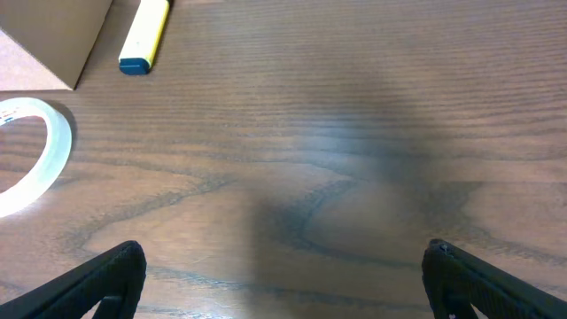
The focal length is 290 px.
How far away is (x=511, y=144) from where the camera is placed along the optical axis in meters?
0.186

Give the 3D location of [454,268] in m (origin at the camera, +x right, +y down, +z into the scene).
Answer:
(0.048, 0.031, 0.079)

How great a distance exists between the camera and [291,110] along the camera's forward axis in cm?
21.3

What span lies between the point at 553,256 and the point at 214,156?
0.210 meters

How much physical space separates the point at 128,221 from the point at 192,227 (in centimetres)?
4.5

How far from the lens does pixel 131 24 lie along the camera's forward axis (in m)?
0.268

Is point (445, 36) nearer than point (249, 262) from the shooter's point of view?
No

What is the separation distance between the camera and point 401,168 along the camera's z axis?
0.186 metres

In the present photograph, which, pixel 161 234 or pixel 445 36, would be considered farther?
pixel 445 36

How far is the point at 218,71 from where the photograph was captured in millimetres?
234

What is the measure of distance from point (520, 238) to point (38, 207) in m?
0.308

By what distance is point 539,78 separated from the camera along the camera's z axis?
0.671 ft

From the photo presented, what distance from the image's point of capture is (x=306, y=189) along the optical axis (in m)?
0.187

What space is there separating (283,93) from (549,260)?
19.1cm

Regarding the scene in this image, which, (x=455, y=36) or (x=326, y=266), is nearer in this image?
(x=326, y=266)

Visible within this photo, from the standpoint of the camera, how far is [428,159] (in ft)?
0.615

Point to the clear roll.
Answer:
(22, 154)

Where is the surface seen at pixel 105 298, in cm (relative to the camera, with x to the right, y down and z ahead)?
(-4.9, 3.9, 8.0)
